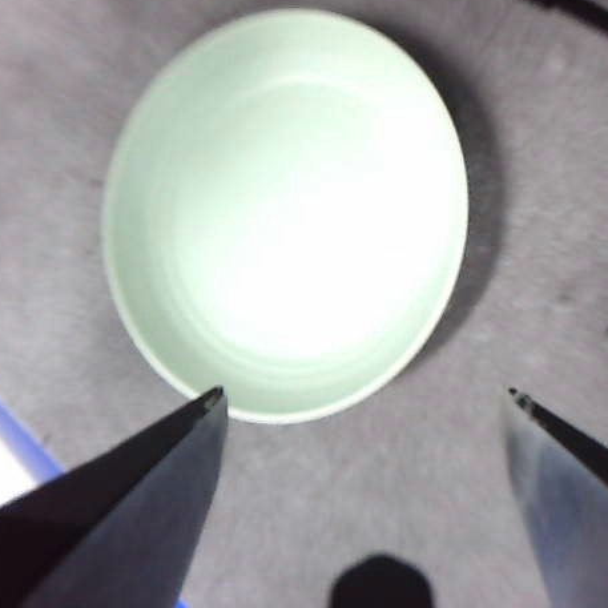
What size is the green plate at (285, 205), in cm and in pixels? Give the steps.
Real span ≈ 20.1 cm
Edge pixels: (284, 9), (284, 422)
Span in the image = 422 - 9 = 413 px
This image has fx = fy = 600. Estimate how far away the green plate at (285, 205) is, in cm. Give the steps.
Depth = focal length × real span / span in the image = 600 × 20.1 / 413 = 29.2 cm
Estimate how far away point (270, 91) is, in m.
0.324
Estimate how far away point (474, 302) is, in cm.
28.5
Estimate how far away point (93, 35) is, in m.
0.369
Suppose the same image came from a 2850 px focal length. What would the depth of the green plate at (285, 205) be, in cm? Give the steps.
Depth = focal length × real span / span in the image = 2850 × 20.1 / 413 = 138.7 cm
